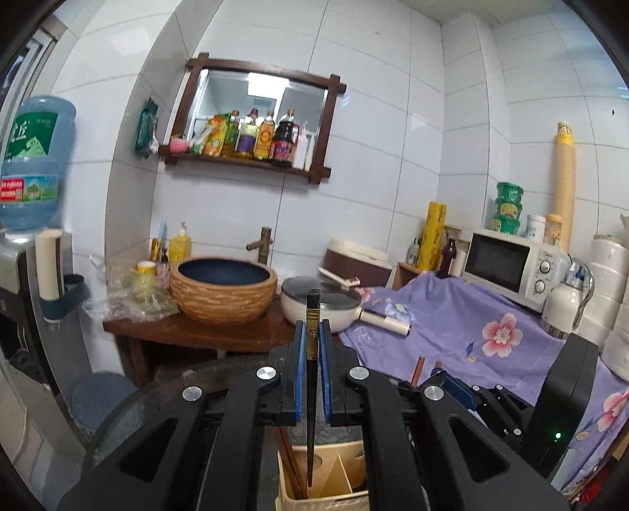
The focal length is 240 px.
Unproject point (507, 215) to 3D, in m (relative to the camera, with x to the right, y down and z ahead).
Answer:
(0.844, -0.215, 0.788)

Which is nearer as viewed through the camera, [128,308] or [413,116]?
[128,308]

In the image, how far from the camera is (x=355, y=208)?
3.806 ft

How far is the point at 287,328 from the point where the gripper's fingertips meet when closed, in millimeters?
682

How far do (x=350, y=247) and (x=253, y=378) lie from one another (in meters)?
0.923

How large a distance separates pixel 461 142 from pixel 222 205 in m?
1.314

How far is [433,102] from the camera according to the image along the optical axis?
112.2 centimetres

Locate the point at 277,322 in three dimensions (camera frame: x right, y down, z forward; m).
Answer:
(-0.126, 0.202, 0.811)

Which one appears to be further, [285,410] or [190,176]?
[190,176]

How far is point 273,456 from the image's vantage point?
309 mm

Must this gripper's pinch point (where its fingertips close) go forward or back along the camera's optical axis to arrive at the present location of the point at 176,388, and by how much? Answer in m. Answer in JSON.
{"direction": "forward", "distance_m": 0.276}

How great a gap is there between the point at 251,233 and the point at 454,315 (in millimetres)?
936

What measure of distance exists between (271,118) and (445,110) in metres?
1.116

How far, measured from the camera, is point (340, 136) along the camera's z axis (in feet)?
3.434

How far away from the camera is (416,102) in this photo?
3.593ft

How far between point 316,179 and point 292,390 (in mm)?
1046

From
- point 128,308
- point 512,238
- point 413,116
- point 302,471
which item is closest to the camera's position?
point 302,471

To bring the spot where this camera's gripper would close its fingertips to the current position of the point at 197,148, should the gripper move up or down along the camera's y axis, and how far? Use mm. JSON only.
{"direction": "up", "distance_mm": 498}

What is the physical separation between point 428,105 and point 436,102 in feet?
0.299

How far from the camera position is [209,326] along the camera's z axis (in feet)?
2.253

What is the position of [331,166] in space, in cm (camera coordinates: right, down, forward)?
(8.4, -46.6, 107.6)

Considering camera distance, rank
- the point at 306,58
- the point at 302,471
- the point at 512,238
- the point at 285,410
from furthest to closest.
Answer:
the point at 306,58 > the point at 512,238 > the point at 302,471 > the point at 285,410

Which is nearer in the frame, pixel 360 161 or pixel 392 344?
pixel 392 344

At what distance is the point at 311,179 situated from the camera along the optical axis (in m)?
1.034

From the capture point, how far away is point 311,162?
3.328ft

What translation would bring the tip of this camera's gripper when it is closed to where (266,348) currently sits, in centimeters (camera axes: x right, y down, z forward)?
(-14.0, 21.1, 54.0)

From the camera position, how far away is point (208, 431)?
6.0cm
